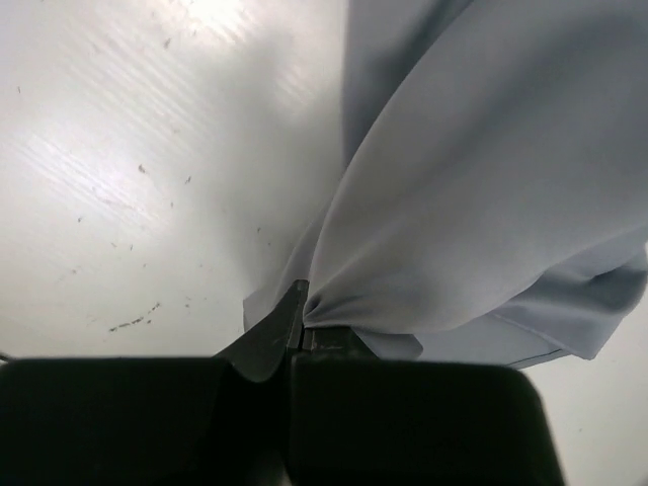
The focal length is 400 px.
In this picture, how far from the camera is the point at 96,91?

The camera is 205mm from the point at 96,91.

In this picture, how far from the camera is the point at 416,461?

The camera is 29mm from the point at 416,461.

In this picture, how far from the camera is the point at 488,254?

The camera is 221mm from the point at 488,254.

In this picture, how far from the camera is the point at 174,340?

The camera is 275mm from the point at 174,340.

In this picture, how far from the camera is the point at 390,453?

The camera is 30mm from the point at 390,453.

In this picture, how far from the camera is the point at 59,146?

The camera is 213mm from the point at 59,146.

